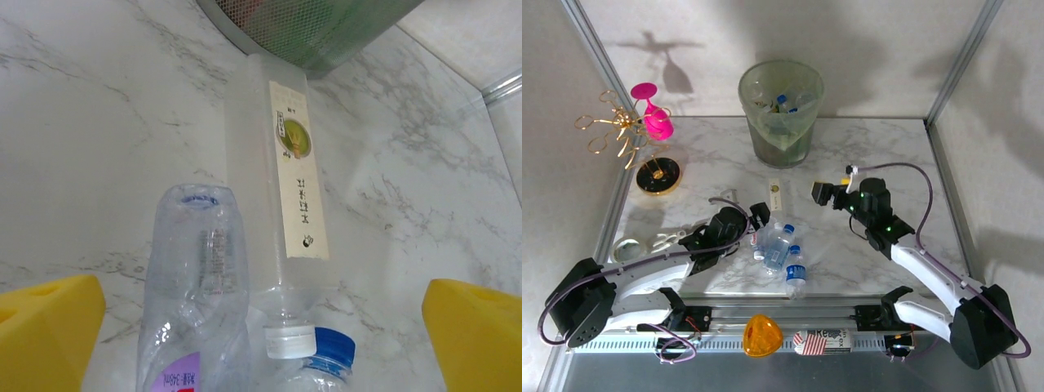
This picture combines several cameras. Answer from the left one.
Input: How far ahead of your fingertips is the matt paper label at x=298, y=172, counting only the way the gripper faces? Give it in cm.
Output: about 11.8 cm
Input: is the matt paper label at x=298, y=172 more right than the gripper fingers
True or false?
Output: true
